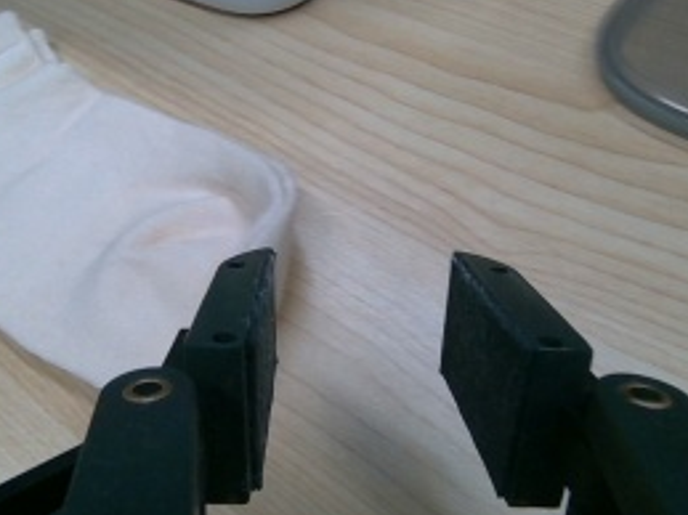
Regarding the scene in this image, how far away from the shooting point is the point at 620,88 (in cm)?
18.4

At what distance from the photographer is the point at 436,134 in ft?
0.590

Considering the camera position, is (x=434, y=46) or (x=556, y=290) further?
(x=434, y=46)

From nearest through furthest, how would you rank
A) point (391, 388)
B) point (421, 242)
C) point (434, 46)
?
point (391, 388) → point (421, 242) → point (434, 46)

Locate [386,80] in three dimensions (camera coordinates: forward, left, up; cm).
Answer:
(19.5, -1.4, 5.8)

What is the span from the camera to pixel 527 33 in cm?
20.5

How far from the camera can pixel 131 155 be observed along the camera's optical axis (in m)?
0.173

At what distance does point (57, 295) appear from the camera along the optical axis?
0.147 meters

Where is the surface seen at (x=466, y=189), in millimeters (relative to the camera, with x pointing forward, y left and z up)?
(167, -34, 19)

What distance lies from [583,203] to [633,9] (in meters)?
0.089

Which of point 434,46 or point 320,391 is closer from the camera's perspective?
point 320,391

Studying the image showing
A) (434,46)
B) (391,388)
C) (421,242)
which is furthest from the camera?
(434,46)

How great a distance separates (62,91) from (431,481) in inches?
6.73

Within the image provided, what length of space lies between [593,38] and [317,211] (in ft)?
0.382

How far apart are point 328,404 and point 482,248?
0.059 metres

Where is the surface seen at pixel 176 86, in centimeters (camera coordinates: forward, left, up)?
(19.9, 5.8, 5.9)

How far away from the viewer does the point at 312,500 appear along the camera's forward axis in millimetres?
121

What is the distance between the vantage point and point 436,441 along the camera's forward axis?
127 mm

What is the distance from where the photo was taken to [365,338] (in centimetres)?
14.2

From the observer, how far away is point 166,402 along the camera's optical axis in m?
0.065

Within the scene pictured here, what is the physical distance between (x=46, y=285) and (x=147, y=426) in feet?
0.349

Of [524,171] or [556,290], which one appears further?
[524,171]

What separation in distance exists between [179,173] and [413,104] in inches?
3.02
